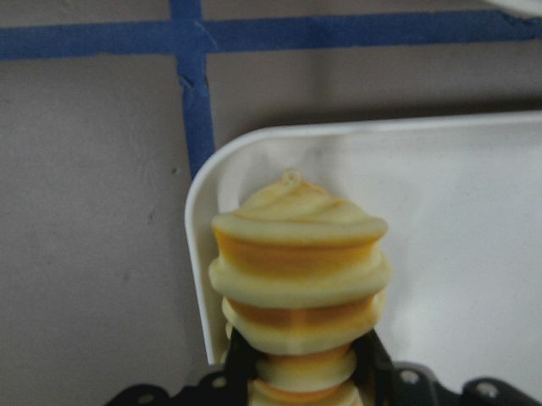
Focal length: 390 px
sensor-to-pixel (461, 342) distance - 18.3 centimeters
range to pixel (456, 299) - 17.3 centimeters
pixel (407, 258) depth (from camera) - 16.4 centimeters
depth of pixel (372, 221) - 14.5 centimeters
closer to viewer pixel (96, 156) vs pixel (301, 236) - pixel (301, 236)
